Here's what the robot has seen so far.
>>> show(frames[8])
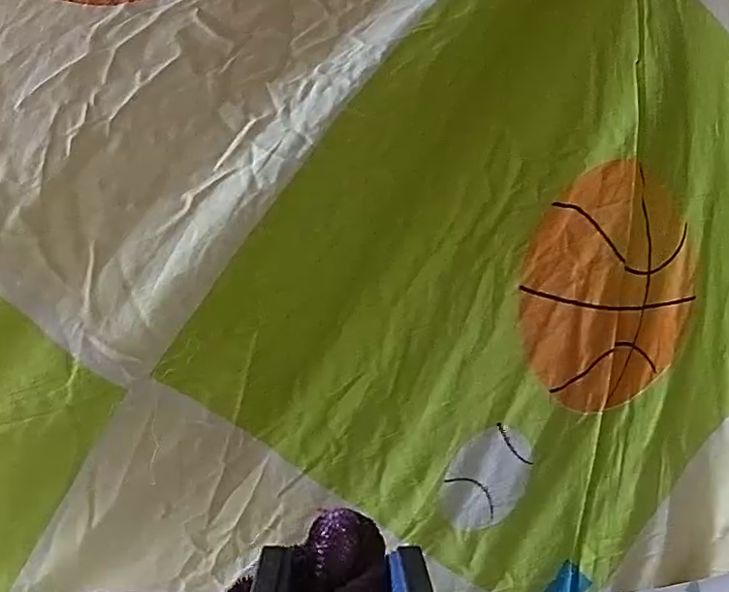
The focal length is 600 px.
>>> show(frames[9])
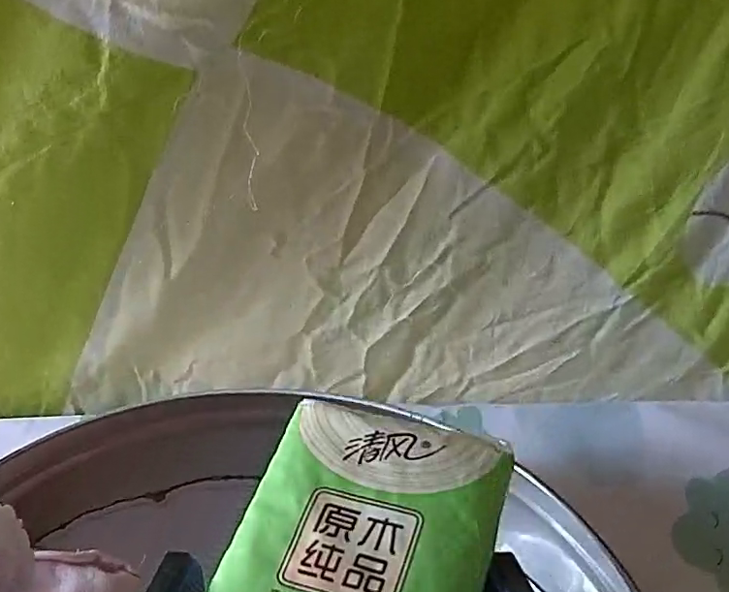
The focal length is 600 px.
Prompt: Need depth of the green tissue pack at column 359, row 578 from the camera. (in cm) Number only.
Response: 9.4

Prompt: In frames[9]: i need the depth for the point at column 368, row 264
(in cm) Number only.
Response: 26.1

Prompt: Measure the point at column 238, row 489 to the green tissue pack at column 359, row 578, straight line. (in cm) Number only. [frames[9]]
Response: 14.8

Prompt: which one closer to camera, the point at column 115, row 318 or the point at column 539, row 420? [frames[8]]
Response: point at column 115, row 318

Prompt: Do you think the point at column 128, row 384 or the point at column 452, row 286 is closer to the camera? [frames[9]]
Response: point at column 452, row 286

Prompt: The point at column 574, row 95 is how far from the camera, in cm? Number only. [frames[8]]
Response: 36.2

